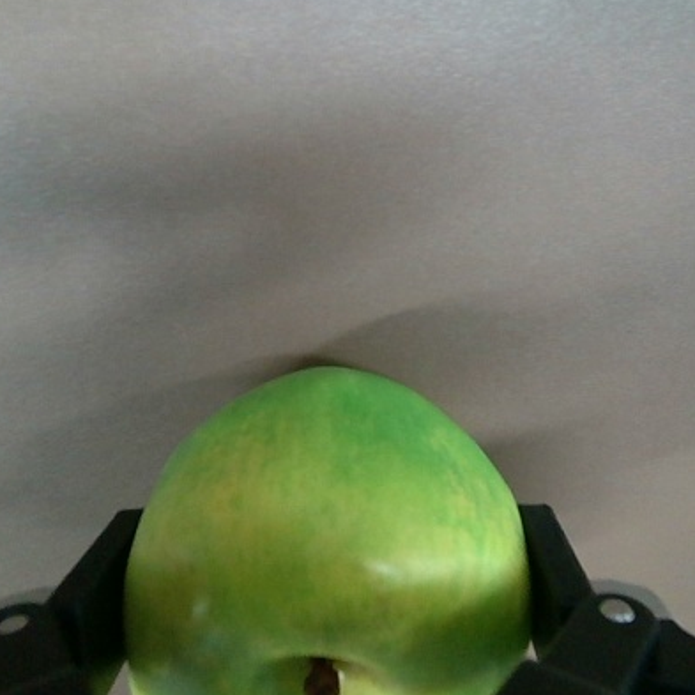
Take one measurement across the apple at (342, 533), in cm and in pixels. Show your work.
Real size: about 7.0 cm
Endpoints: (137, 533), (522, 533)
Size in the image = 522 - 137 = 385 px
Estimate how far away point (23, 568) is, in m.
0.184
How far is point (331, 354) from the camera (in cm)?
16.9
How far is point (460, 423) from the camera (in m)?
0.176
